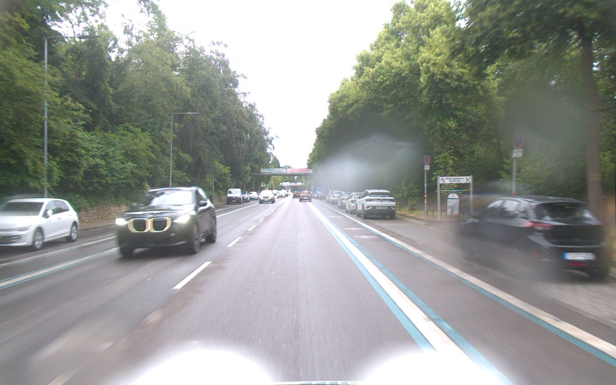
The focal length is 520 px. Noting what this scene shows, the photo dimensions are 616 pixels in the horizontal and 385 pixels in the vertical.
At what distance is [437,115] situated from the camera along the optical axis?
25.2 metres

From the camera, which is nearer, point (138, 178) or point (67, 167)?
point (67, 167)

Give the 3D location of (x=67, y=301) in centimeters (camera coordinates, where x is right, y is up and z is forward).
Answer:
(-356, -154, 752)

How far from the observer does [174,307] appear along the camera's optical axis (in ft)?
22.3

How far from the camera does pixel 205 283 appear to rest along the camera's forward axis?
858 cm

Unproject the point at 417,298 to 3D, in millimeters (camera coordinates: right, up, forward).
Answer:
(1519, -1511, 7530)

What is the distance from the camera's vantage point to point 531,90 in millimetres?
26343

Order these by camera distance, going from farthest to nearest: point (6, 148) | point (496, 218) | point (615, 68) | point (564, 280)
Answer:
point (615, 68) > point (6, 148) > point (496, 218) > point (564, 280)

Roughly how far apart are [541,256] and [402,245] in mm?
6242

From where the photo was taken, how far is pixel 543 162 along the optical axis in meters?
26.6

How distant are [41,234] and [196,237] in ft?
18.6

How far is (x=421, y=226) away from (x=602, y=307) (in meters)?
15.8

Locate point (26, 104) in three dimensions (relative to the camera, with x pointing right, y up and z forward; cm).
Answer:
(-1308, 371, 2363)

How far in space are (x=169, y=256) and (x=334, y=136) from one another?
37.5 meters

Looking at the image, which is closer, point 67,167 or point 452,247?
point 452,247

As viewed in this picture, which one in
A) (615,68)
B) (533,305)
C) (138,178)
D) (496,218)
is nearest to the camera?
(533,305)

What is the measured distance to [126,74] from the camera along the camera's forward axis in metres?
38.9

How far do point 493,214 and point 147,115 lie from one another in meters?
34.6

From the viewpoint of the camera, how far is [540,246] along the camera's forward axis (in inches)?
355

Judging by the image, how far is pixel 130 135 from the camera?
120 feet

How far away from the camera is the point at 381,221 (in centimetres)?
2667

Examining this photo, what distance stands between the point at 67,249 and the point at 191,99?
36664 millimetres

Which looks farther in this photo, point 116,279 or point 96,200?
point 96,200
